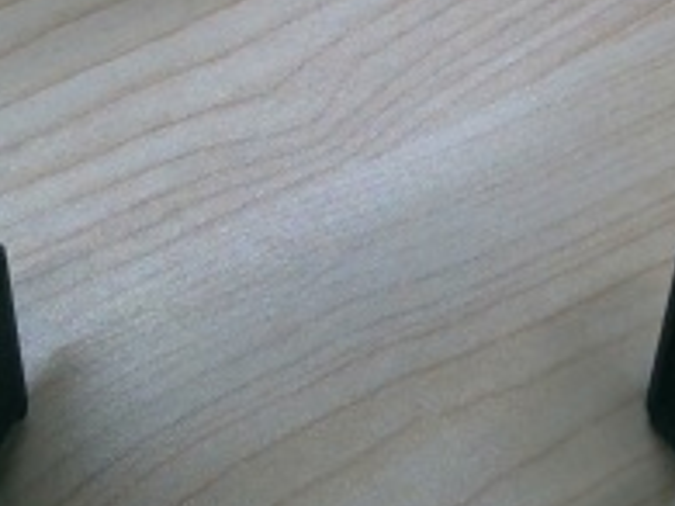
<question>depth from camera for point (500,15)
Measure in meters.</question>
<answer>roughly 0.143 m</answer>
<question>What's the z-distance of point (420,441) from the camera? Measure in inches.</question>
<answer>roughly 4.2 in</answer>
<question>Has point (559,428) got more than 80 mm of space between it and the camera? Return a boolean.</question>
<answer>true</answer>
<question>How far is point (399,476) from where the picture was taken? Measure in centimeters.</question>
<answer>roughly 10.3 cm</answer>
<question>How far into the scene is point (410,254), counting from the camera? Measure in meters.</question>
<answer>roughly 0.119 m</answer>
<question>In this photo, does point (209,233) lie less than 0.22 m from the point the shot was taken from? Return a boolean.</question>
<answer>true</answer>
